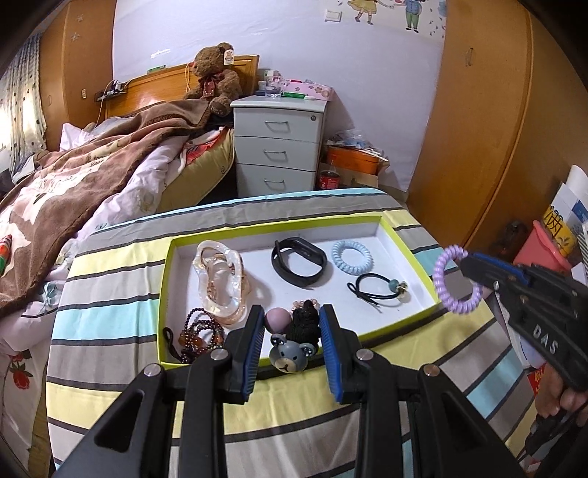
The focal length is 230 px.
[request] What is the depth value of the spot at pixel (330, 219)?
[reply] The spot at pixel (330, 219) lies at roughly 11.1 inches from the camera.
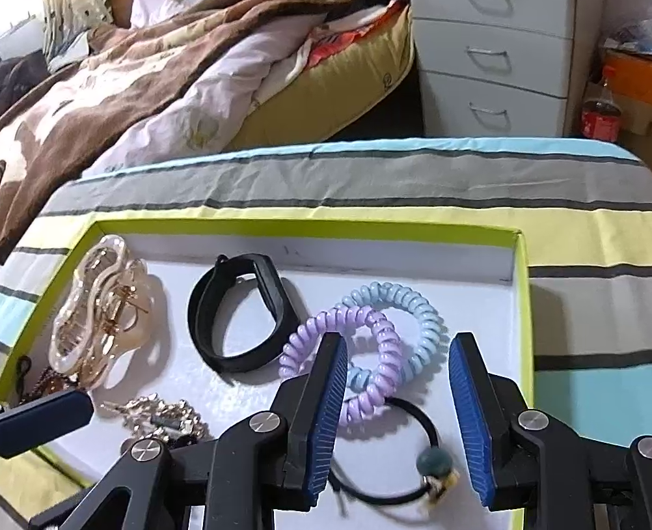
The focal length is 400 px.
[request] What is the depth value of the spot at pixel (329, 51)?
[reply] The spot at pixel (329, 51) lies at roughly 30.7 inches from the camera.
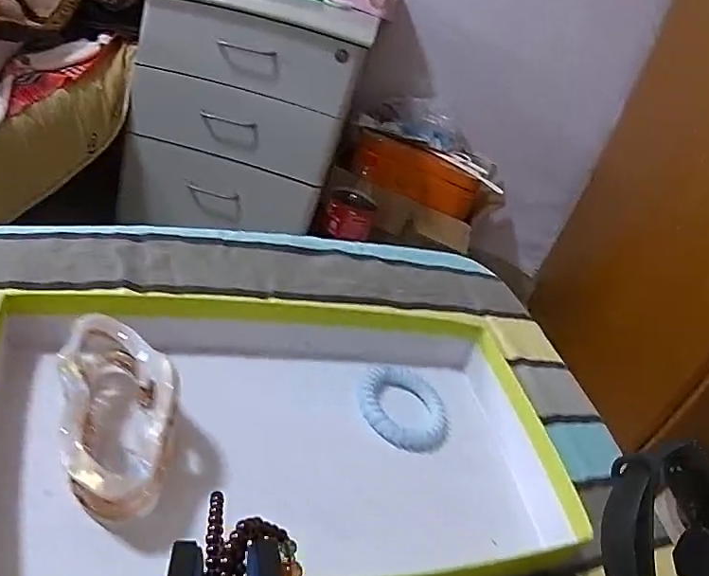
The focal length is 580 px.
[request] What is the depth value of the spot at pixel (683, 263)?
[reply] The spot at pixel (683, 263) lies at roughly 33.7 inches from the camera.
